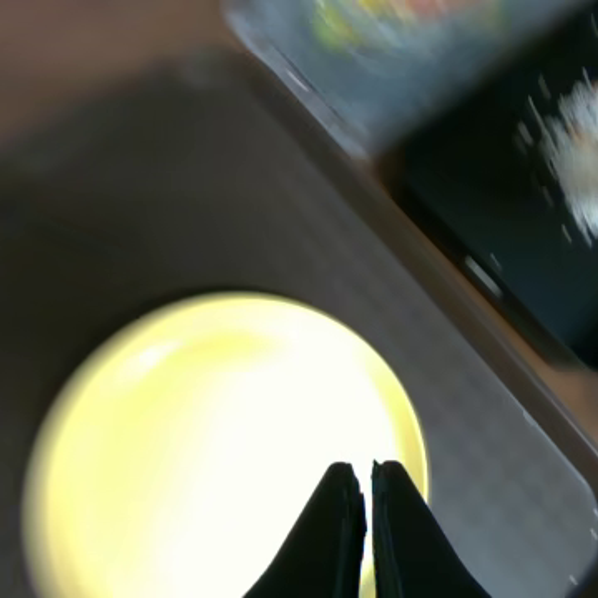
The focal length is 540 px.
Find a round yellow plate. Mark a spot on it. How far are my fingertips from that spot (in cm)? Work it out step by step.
Where the fingertips would meet: pixel (351, 491), depth ≈ 9.5 cm
Round yellow plate: pixel (205, 449), depth ≈ 28.5 cm
Forward = object depth − fingertip depth = 28.5 − 9.5 = 19.0 cm
Right of the fingertips ≈ -7.9 cm
Down from the fingertips ≈ 4.5 cm
Straight-line distance = √(forward² + right² + down²) = √(19.0² + (-7.9)² + 4.5²) = 21.1 cm
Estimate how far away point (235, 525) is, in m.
0.278
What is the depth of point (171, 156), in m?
0.324
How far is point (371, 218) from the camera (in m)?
0.334
